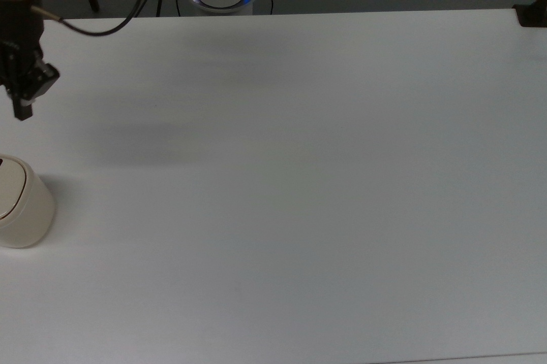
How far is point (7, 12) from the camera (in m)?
0.52
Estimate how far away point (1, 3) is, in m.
0.51
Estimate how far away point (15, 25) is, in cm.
53.0
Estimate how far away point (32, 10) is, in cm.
53.8
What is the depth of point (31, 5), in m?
0.54
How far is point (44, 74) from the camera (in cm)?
56.8
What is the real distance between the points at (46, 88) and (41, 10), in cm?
9.8
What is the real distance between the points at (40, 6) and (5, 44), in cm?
6.9
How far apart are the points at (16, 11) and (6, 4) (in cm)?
1.1
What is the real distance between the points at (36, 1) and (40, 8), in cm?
1.2
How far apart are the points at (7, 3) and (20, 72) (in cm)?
9.1
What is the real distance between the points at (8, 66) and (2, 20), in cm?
7.1
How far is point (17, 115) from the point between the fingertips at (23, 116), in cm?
1.4
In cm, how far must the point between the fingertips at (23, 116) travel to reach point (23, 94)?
4.7
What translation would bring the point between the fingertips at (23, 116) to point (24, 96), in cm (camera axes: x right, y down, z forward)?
2.3, -2.0, -4.2
